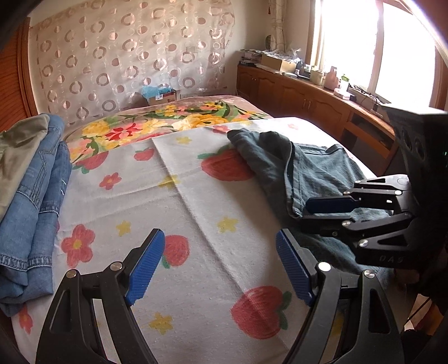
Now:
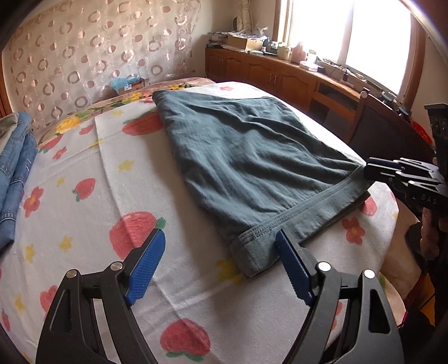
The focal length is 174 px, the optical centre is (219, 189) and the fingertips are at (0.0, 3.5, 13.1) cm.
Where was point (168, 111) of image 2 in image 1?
[258, 161]
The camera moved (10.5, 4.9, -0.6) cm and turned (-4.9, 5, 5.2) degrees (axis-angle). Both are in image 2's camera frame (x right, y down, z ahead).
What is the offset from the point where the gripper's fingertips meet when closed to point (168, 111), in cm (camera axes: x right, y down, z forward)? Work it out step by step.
In image 1: (258, 161)
Lens distortion: too large to triangulate
Depth by eye: about 22.5 cm
Right of the camera: about -7.5 cm
Down from the camera: about -11.3 cm
From the fingertips = (right, down, depth) - fingertips = (-7.5, -11.3, 22.5) - (0.0, 3.5, 13.1) = (-7.5, -14.8, 9.4) cm
If I closed now, would that point be between the fingertips? no
